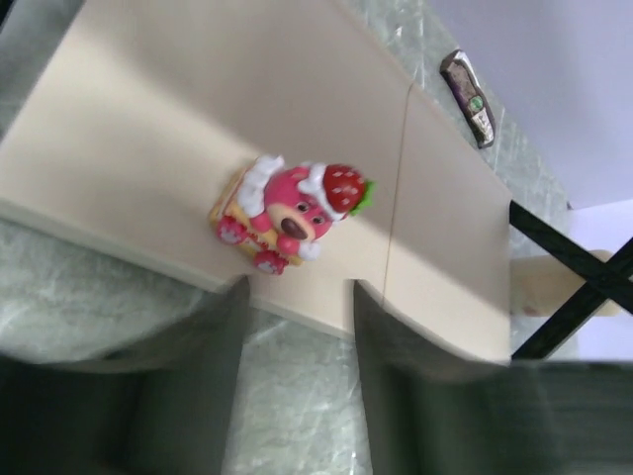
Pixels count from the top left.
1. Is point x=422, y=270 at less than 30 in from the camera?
Yes.
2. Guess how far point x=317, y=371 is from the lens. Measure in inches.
10.3
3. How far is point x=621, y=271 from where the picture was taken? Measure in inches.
15.3
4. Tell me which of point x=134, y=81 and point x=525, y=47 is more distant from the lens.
point x=525, y=47
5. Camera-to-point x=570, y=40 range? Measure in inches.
19.7
